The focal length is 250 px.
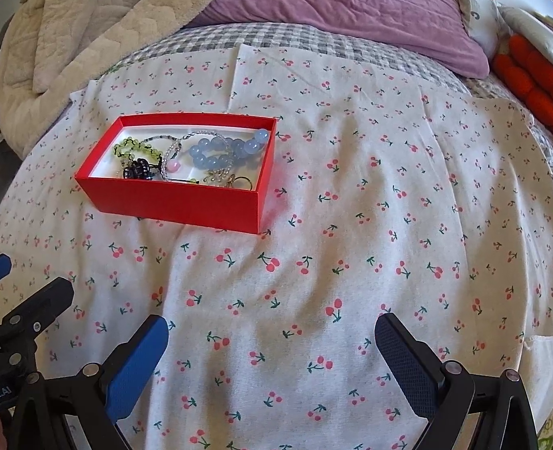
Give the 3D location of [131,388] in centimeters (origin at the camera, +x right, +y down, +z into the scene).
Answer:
(-5.1, 5.7, 6.2)

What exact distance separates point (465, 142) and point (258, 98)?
30.7cm

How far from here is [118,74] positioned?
337mm

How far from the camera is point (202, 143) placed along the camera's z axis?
0.702 ft

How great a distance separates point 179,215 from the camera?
0.673 ft

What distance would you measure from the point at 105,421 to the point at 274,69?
0.394m

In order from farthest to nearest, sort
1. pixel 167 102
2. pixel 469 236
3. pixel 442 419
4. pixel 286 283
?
pixel 167 102 > pixel 469 236 > pixel 286 283 > pixel 442 419

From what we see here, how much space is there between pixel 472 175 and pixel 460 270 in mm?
147

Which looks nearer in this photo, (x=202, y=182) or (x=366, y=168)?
(x=202, y=182)

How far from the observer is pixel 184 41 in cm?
36.0

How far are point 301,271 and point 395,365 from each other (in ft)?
0.388

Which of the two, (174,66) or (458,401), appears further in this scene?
(174,66)

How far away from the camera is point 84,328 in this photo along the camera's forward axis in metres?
0.161

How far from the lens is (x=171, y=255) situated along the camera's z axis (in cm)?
19.8

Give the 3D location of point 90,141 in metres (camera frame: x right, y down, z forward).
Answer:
(-0.277, -0.133, 0.281)

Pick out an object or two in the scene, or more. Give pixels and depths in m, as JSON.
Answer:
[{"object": "grey checked bedcover", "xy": [292, 38], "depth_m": 0.352}]

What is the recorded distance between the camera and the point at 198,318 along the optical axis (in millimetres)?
176

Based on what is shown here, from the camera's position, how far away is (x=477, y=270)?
0.194 metres
